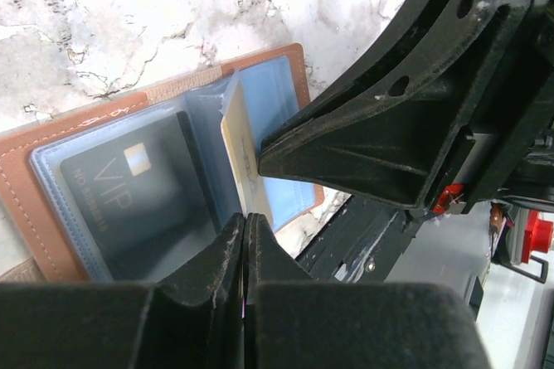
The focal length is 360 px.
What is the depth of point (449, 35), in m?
0.118
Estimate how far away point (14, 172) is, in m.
0.113
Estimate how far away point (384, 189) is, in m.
0.174
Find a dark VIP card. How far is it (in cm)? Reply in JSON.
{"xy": [134, 179], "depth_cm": 13.8}
